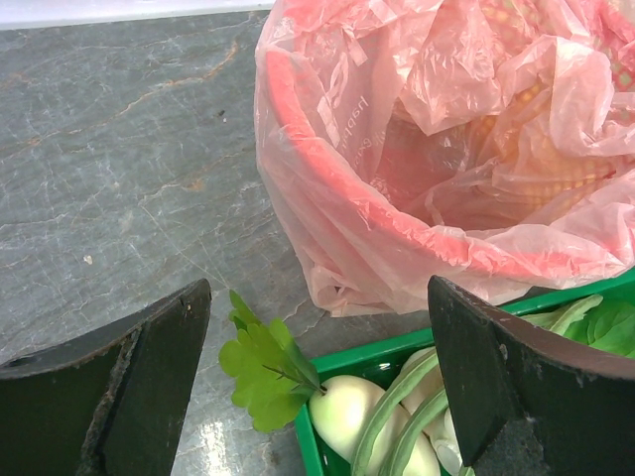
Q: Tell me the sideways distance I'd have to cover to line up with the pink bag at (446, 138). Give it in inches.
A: right 4.4 in
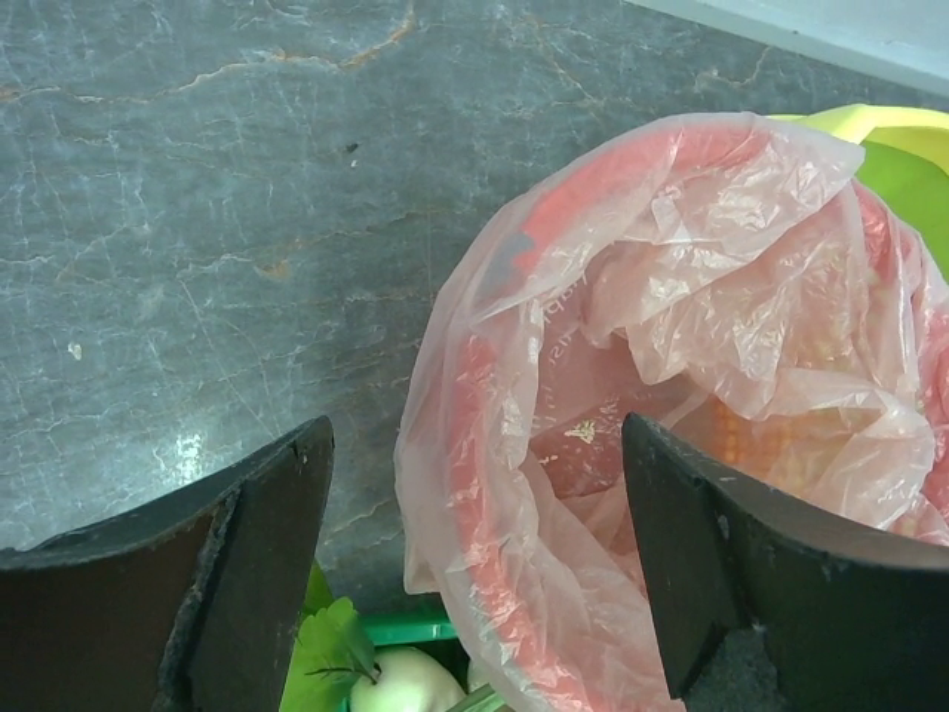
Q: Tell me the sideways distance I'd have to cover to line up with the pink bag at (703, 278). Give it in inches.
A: right 4.0 in
